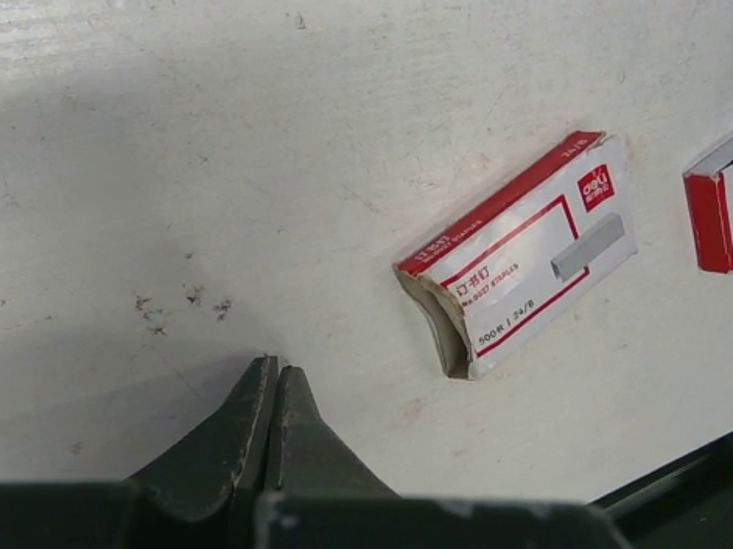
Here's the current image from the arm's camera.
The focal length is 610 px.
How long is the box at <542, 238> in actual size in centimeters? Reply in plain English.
close to 6.8 centimetres
